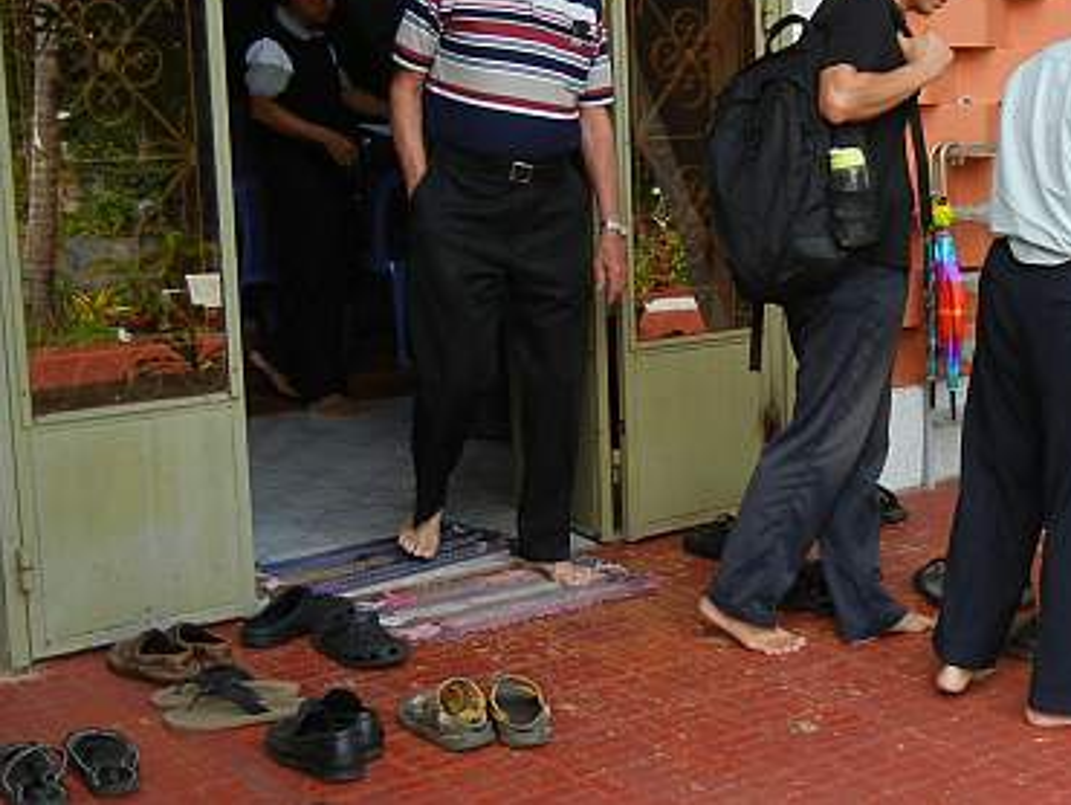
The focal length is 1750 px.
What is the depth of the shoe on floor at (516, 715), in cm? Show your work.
Edge pixels: (519, 674), (519, 748)
Real size ≈ 16.4 cm
Size in pixels = 748 - 674 = 74 px
Distance = focal length × real size / size in pixels = 1750 × 16.4 / 74 = 387.8 cm
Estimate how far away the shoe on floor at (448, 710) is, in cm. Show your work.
Edge pixels: (398, 714), (491, 715)
Real size ≈ 20.3 cm
Size in pixels = √((491 - 398)² + (715 - 714)²) = 93 px
Distance = focal length × real size / size in pixels = 1750 × 20.3 / 93 = 382.0 cm
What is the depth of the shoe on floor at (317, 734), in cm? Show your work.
Edge pixels: (266, 735), (382, 735)
Real size ≈ 24.4 cm
Size in pixels = 382 - 266 = 116 px
Distance = focal length × real size / size in pixels = 1750 × 24.4 / 116 = 368.1 cm
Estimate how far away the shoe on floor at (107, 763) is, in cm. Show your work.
Edge pixels: (66, 761), (140, 761)
Real size ≈ 15.2 cm
Size in pixels = 140 - 66 = 74 px
Distance = focal length × real size / size in pixels = 1750 × 15.2 / 74 = 359.5 cm
